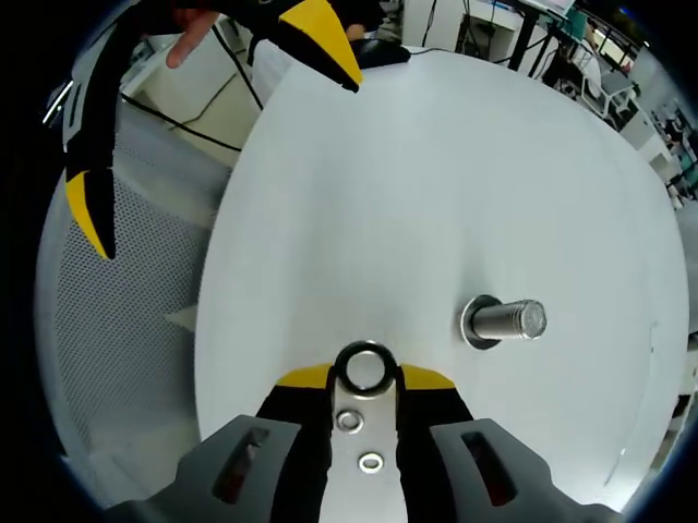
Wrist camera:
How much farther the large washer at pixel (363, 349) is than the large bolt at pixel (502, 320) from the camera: 36 mm.
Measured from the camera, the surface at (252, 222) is 169 mm away.
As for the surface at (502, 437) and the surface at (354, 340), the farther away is the surface at (354, 340).
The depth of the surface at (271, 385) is 137 mm.
